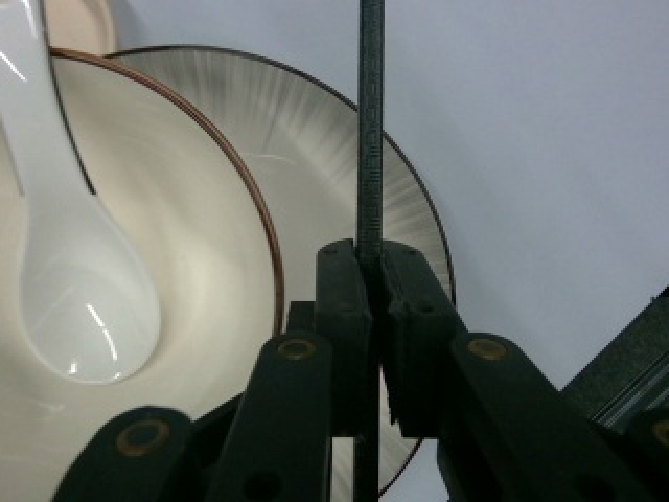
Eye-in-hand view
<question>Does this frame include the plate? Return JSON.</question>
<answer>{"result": true}</answer>
